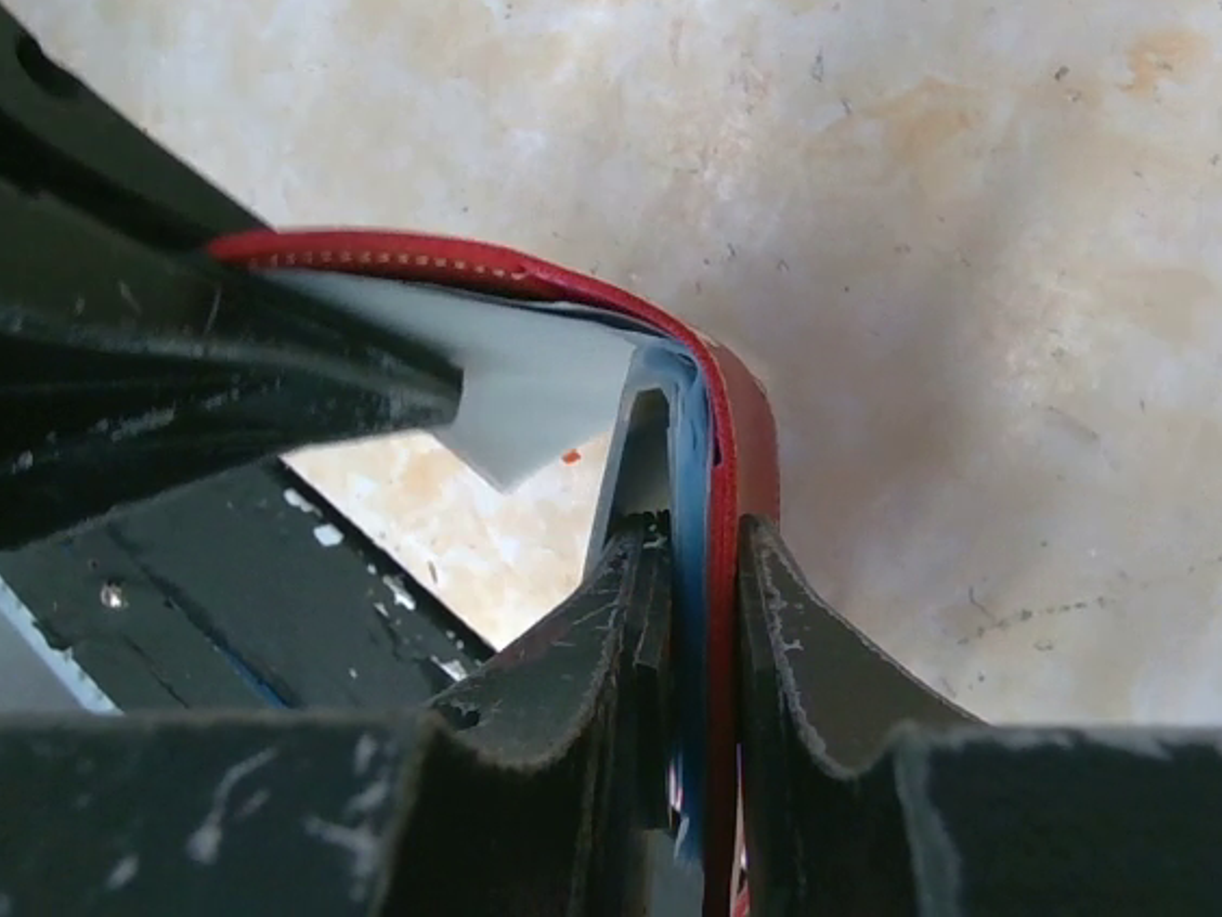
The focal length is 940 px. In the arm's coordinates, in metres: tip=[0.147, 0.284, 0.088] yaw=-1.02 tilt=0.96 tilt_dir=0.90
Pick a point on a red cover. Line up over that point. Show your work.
Red cover: at (412, 256)
Spot straight below the gripper: (851, 494)
Error right in the image ~ -0.030 m
Error up in the image ~ 0.041 m
Image right, in the arm's axes = (cos(yaw), sin(yaw)) = (cos(-1.02), sin(-1.02)) = (0.523, -0.852)
Image up, in the arm's axes = (-sin(yaw), cos(yaw)) = (0.852, 0.523)
Move = error right * image right + error up * image up = -0.030 * (0.523, -0.852) + 0.041 * (0.852, 0.523) = (0.019, 0.047) m
Target = tip + move = (0.147, 0.284) + (0.019, 0.047) = (0.166, 0.331) m
Distance to move = sqrt(0.019**2 + 0.047**2) = 0.051 m
Already lined up (within 0.02 m)? 0.051 >= 0.02, so no
